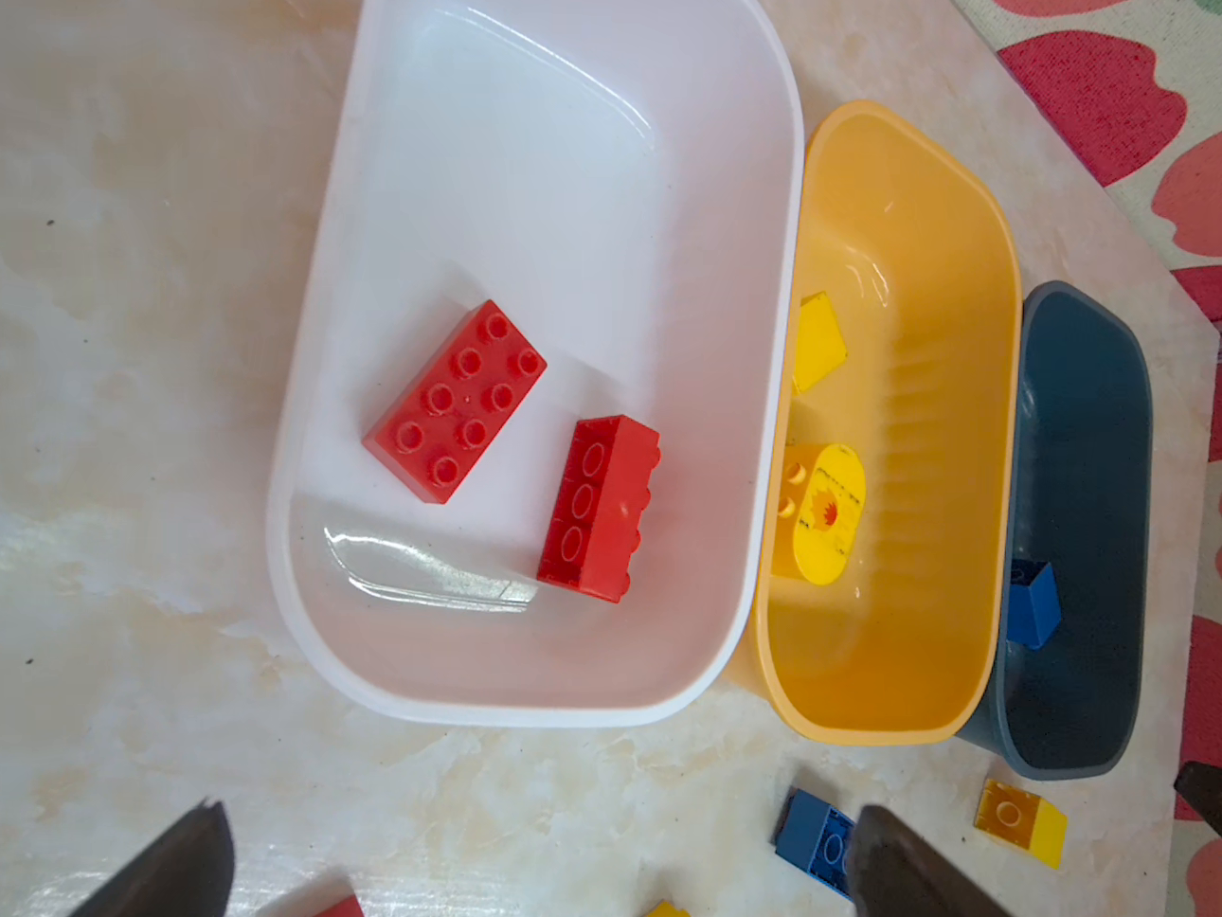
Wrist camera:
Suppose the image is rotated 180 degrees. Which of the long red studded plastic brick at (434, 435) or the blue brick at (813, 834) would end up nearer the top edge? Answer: the blue brick
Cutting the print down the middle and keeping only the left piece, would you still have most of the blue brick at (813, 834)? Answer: no
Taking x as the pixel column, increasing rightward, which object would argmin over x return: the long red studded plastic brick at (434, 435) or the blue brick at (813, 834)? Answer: the long red studded plastic brick
